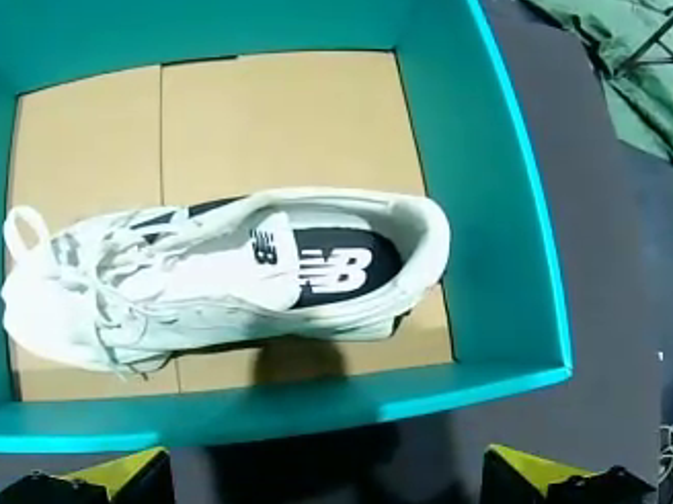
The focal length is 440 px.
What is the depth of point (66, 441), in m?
0.16
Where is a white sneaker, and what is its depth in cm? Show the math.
Pixel: (134, 287)
Edges: (221, 201), (231, 342)
Apparent span = √((231 − 221)² + (342 − 201)²) = 141 px
Real span ≈ 7.5 cm
Depth = focal length × real span / apparent span = 440 × 7.5 / 141 = 23.4 cm
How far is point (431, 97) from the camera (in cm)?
30.4
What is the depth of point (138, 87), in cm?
31.4
